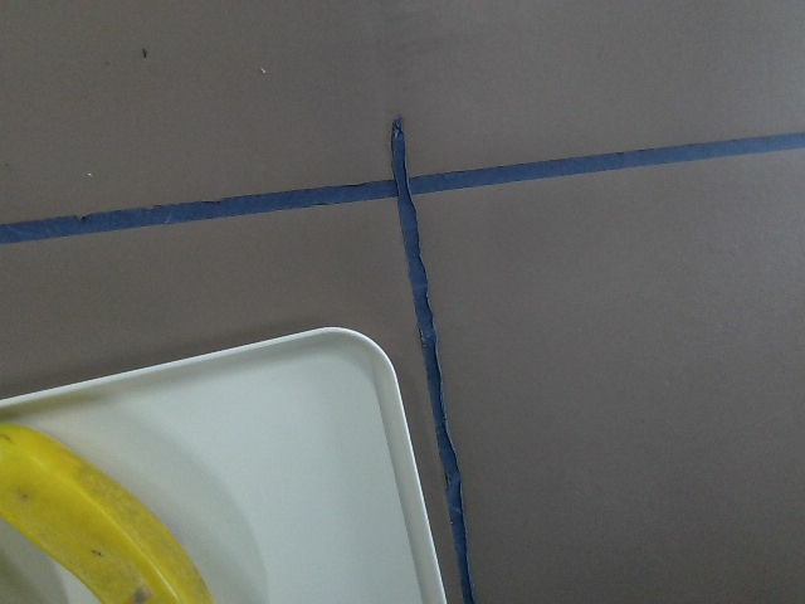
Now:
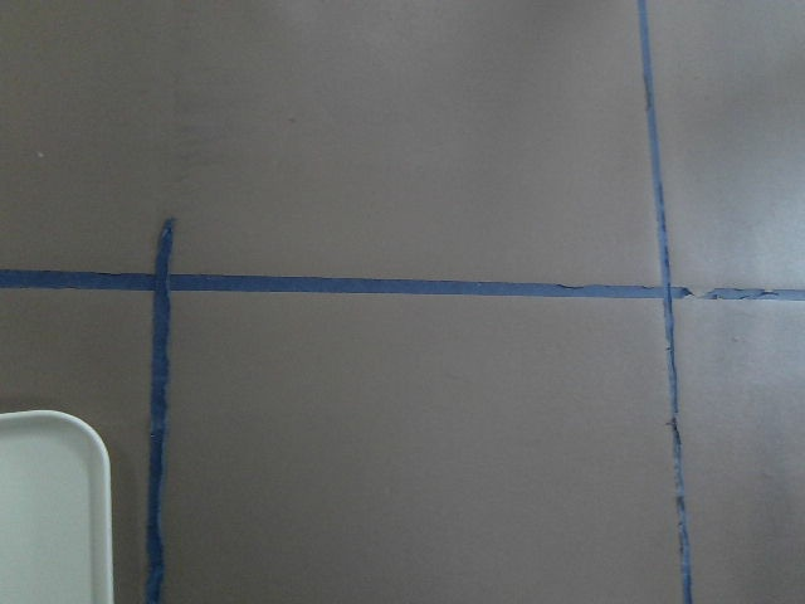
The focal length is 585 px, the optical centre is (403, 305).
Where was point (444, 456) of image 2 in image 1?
[718, 334]
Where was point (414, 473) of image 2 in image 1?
[689, 356]
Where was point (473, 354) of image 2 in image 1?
[732, 219]
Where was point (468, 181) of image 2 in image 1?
[697, 22]
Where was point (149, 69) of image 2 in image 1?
out of view
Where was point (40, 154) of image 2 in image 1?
[264, 71]
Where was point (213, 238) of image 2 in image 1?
[443, 132]
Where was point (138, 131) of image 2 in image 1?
[350, 29]
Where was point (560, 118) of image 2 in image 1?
out of view
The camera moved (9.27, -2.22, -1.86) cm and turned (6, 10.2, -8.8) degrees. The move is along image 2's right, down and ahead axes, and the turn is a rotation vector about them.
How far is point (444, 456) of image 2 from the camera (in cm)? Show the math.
In image 1: (718, 334)
Lens distortion: small
Without the rotation = (718, 334) rotated by (-6, -10.2, 8.8) degrees = (586, 429)
Shift in x = 586 - 444 = 142 px
Pixels from centre = 586 - 403 = 183 px
Depth = (focal length * move right - pixels from centre * move ahead) / shift = (585 * 9.27 - 183 * (-1.86)) / 142 = (5422.95 - (-340.38)) / 142 = 5763.33 / 142 = 40.6 cm
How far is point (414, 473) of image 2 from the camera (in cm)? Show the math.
In image 1: (689, 356)
Lens distortion: small
Without the rotation = (689, 356) rotated by (-6, -10.2, 8.8) degrees = (558, 447)
Shift in x = 558 - 414 = 144 px
Pixels from centre = 558 - 403 = 155 px
Depth = (focal length * move right - pixels from centre * move ahead) / shift = (585 * 9.27 - 155 * (-1.86)) / 144 = (5422.95 - (-288.3)) / 144 = 5711.25 / 144 = 39.7 cm
